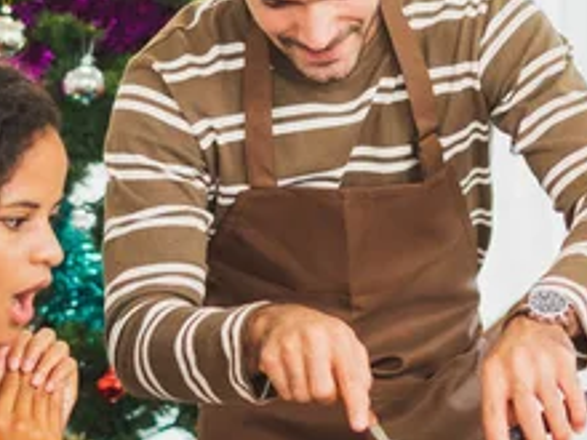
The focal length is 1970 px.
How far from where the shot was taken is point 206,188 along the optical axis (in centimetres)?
262

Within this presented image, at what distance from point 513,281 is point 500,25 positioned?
299cm

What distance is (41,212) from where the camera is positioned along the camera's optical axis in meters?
2.23

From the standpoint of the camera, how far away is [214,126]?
8.53 ft

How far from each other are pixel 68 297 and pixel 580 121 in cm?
179

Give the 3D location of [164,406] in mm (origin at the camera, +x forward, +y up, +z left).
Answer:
(4235, -401, 277)

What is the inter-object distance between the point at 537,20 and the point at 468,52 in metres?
0.10

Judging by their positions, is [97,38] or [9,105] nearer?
[9,105]

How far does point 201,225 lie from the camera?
2.53m

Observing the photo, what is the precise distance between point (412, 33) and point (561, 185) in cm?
28

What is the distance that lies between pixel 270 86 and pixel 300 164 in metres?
0.11

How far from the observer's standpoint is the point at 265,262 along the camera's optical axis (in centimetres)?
260

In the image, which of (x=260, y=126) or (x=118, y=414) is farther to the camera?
(x=118, y=414)

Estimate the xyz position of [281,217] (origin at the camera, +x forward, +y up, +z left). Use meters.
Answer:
(2.58, 0.00, 0.02)

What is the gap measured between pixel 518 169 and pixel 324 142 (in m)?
3.05

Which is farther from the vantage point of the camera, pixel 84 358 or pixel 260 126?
pixel 84 358

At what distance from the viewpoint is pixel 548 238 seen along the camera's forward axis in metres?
5.63

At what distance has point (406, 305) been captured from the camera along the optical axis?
2.62 m

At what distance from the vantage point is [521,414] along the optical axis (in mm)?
2006

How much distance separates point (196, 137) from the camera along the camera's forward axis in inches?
102

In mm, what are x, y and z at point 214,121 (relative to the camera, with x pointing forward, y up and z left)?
(2595, 129, 103)
